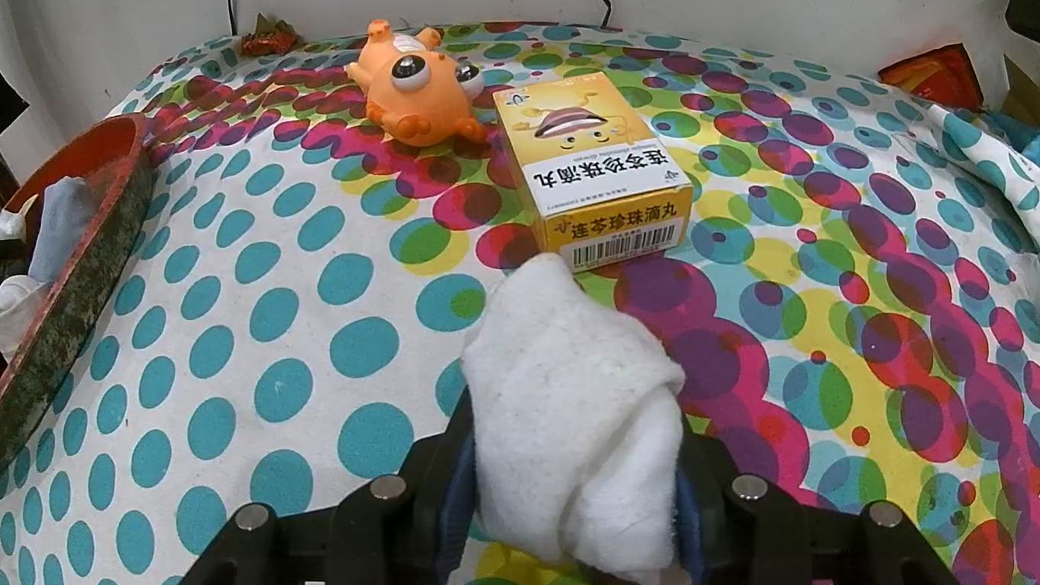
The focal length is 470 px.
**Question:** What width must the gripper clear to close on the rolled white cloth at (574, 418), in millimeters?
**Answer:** 41 mm

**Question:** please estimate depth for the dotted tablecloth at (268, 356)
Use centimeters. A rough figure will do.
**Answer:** 14 cm

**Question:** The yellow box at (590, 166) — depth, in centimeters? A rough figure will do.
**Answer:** 15 cm

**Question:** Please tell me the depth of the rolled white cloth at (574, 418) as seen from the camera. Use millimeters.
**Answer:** 85 mm

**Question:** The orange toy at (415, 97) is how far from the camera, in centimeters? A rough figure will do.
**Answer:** 18 cm

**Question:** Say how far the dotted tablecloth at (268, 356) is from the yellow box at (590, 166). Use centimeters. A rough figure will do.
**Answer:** 13 cm

